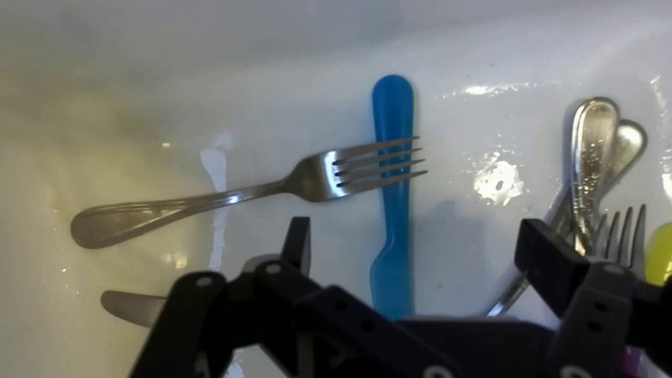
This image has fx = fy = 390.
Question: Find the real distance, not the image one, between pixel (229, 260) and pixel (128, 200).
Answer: 7.1 cm.

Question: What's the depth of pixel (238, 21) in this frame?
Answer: 22.3 cm.

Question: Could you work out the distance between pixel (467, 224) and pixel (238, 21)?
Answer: 17.6 cm.

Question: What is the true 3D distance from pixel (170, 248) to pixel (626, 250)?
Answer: 25.7 cm.

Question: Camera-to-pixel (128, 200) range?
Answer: 23.4 cm.

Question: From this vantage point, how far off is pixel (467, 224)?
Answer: 21.7 cm.

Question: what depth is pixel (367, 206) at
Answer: 22.2 cm.

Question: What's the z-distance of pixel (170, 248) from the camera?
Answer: 23.4 cm.

